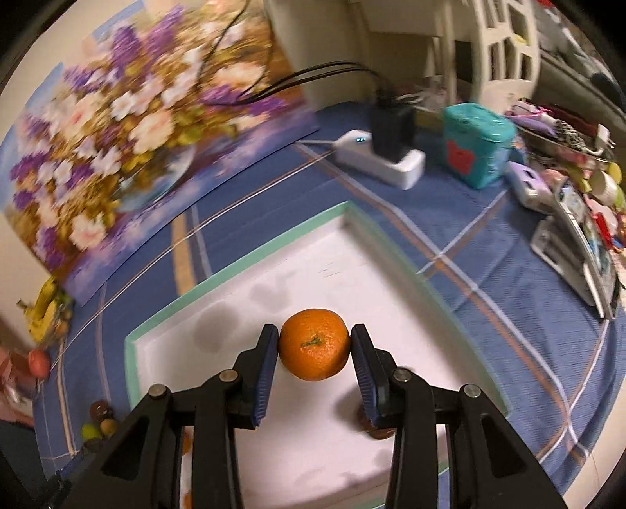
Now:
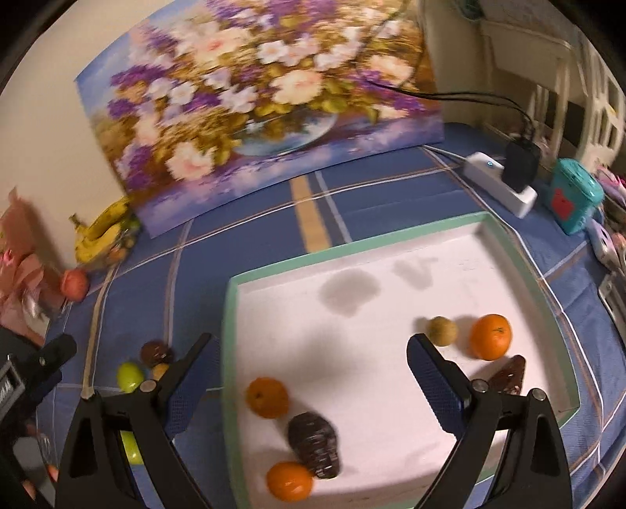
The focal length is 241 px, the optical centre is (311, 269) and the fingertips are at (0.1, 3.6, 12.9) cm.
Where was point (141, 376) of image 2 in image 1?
[98, 432]
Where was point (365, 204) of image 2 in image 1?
[231, 229]
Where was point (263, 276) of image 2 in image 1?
[150, 328]
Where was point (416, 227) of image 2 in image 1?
[268, 243]
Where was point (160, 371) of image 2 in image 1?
[106, 426]
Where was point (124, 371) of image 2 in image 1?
[85, 431]
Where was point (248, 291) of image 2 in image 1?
[143, 345]
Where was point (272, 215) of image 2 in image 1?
[158, 263]
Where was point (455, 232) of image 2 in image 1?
[316, 234]
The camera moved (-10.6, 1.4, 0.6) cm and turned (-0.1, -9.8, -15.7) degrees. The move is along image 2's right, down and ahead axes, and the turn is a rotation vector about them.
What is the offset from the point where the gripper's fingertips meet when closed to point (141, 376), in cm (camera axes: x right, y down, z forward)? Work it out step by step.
Match in image 1: (98, 432)
Lens distortion: too large to triangulate
Estimated depth ≈ 21.5 cm
Right of the camera ≈ -20.5 cm
Down from the camera ≈ 12.9 cm
Offset = (right, down, depth) - fingertips = (-20.5, 12.9, 21.5) - (0.1, 3.6, 12.9) = (-20.6, 9.3, 8.6) cm
Between the fingers? no
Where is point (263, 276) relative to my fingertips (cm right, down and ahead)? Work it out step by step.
Match in image 1: (150, 328)
Lens distortion: too large to triangulate
Estimated depth ≈ 24.1 cm
Right of the camera = (x - centre x) · depth / focal length = (263 - 311) · 24.1 / 241 = -4.8 cm
Down from the camera = (y - centre y) · depth / focal length = (276 - 269) · 24.1 / 241 = 0.7 cm
Offset = (right, down, depth) - fingertips = (-4.8, 0.7, 24.1) - (0.1, 3.6, 12.9) = (-4.9, -2.9, 11.2) cm
Between the fingers? no
